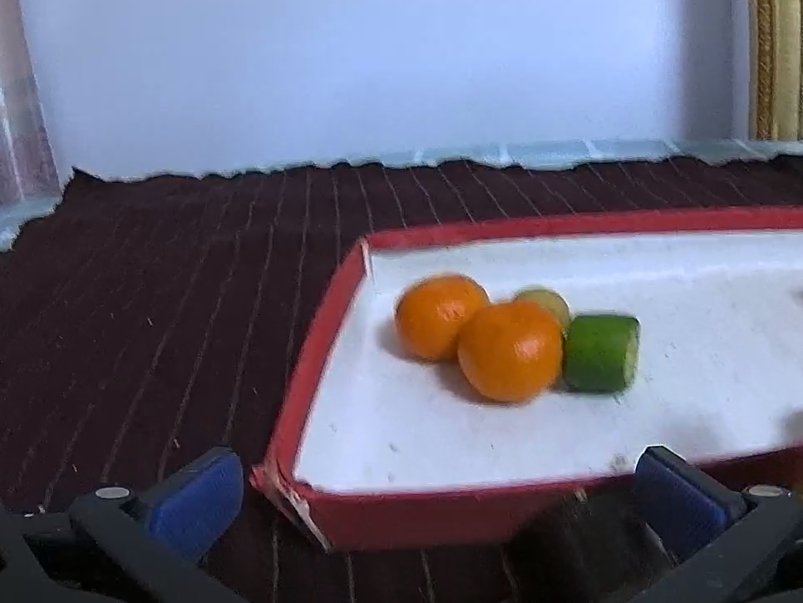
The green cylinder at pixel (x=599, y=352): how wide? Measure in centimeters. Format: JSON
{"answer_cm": 3.0}
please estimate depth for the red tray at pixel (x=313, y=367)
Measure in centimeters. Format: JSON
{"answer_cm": 23.5}
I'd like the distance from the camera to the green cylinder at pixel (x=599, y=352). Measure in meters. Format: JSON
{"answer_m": 0.234}
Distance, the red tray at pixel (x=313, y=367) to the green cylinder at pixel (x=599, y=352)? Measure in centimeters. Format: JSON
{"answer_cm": 11.0}
